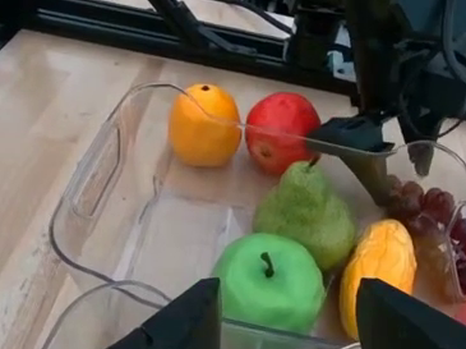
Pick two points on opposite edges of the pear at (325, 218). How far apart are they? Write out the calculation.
Real span ≈ 7.1 cm
Edges: (272, 188), (355, 235)
Span in the image = √((355 − 272)² + (235 − 188)²) = 95 px
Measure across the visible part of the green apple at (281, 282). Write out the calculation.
Real span ≈ 7.1 cm
Edges: (214, 267), (325, 293)
Span in the image = √((325 − 214)² + (293 − 267)²) = 114 px
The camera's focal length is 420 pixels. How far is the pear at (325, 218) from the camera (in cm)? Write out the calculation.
Depth = focal length × real span ÷ span in the image = 420 × 7.1 ÷ 95 = 31.4 cm
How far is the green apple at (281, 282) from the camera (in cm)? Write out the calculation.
Depth = focal length × real span ÷ span in the image = 420 × 7.1 ÷ 114 = 26.2 cm
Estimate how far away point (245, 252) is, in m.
0.261
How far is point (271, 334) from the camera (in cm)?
21.6
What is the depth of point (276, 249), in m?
0.264
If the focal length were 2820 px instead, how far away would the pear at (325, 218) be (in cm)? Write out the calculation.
Depth = focal length × real span ÷ span in the image = 2820 × 7.1 ÷ 95 = 210.8 cm
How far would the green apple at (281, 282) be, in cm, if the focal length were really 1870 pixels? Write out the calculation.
Depth = focal length × real span ÷ span in the image = 1870 × 7.1 ÷ 114 = 116.5 cm
